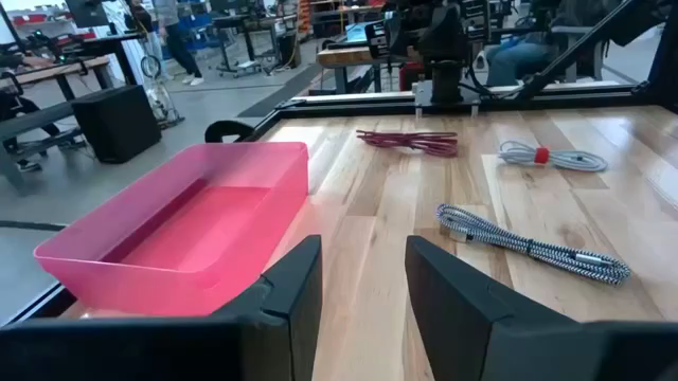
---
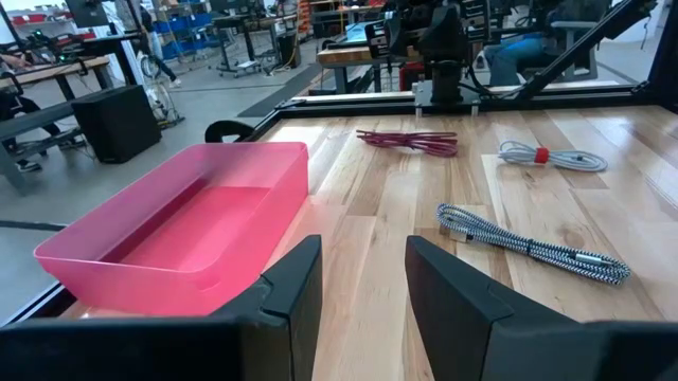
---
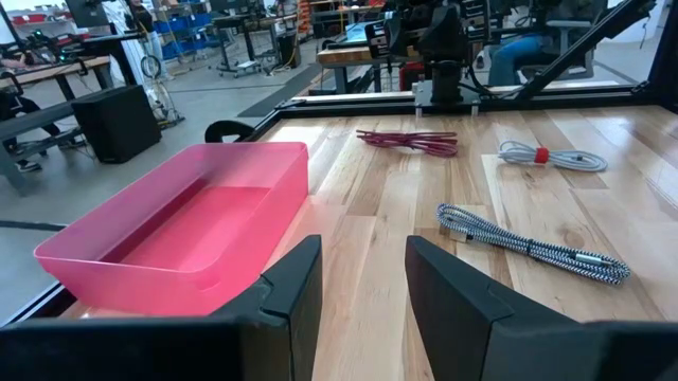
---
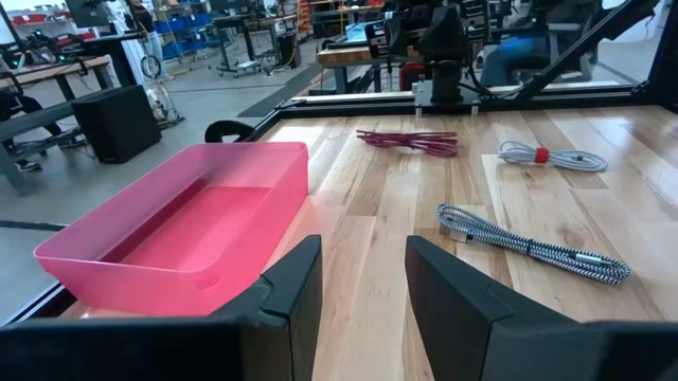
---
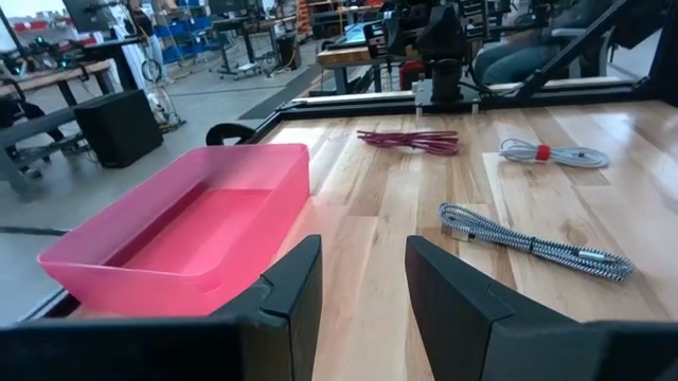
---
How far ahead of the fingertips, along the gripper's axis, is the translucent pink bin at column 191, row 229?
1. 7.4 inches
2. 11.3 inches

2

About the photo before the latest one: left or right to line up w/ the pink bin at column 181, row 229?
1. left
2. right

1

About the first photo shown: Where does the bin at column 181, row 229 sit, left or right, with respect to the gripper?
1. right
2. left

2

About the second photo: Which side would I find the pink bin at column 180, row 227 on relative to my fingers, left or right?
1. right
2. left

2

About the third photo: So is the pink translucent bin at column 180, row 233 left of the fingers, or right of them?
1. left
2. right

1

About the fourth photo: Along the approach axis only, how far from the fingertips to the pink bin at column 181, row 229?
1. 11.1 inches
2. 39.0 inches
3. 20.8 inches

1

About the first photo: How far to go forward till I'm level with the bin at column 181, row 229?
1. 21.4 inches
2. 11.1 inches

2

